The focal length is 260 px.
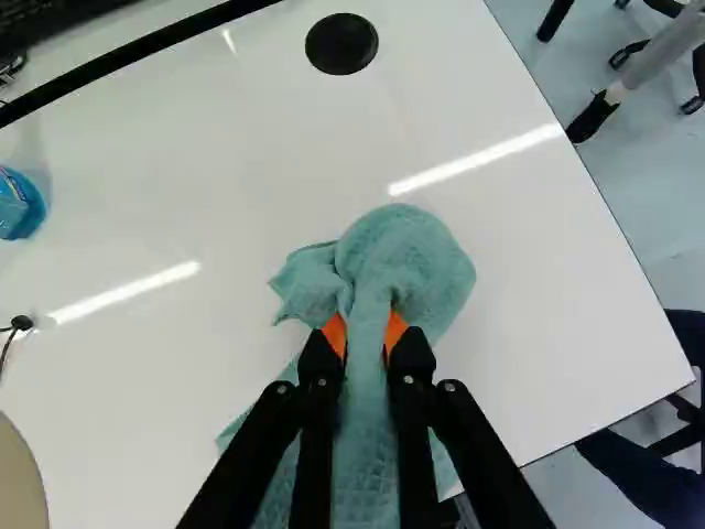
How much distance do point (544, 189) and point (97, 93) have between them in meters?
0.556

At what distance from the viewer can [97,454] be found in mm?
256

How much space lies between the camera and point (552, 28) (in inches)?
45.98

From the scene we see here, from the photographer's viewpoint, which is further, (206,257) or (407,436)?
(206,257)

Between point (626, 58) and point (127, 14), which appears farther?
point (626, 58)

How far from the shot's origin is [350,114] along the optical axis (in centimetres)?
30.6

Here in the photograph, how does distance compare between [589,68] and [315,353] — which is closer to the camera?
[315,353]

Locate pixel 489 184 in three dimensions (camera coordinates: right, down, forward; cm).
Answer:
(14.1, -10.0, 28.9)

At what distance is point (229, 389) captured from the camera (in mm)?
264

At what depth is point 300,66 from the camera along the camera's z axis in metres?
0.317

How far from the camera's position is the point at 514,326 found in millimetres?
266

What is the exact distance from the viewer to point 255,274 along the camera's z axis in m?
0.281

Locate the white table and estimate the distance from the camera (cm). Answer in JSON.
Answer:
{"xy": [166, 220], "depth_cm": 29.3}

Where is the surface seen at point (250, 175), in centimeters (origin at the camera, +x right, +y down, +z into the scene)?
(-12.7, -11.3, 29.8)

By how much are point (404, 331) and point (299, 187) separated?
0.226 metres

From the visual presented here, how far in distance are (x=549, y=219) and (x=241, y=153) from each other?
351mm

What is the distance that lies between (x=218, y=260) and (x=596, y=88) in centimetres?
175.9

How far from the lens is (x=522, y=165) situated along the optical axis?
291 mm
